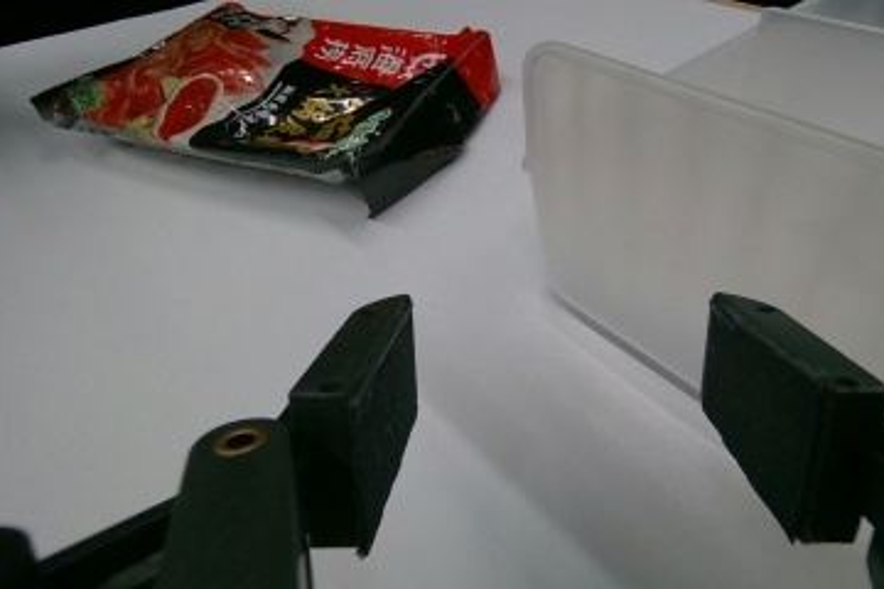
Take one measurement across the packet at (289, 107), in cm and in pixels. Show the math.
Actual span ≈ 22.3 cm
Edge pixels: (59, 83), (474, 128)
Span in pixels = √((474 − 59)² + (128 − 83)²) = 417 px
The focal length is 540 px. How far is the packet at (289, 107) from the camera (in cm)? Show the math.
Distance = focal length × actual span / span in pixels = 540 × 22.3 / 417 = 28.9 cm
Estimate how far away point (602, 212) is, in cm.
14.0
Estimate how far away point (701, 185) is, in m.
0.111
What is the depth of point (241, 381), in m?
0.172
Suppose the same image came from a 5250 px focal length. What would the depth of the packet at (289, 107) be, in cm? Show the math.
Distance = focal length × actual span / span in pixels = 5250 × 22.3 / 417 = 280.8 cm
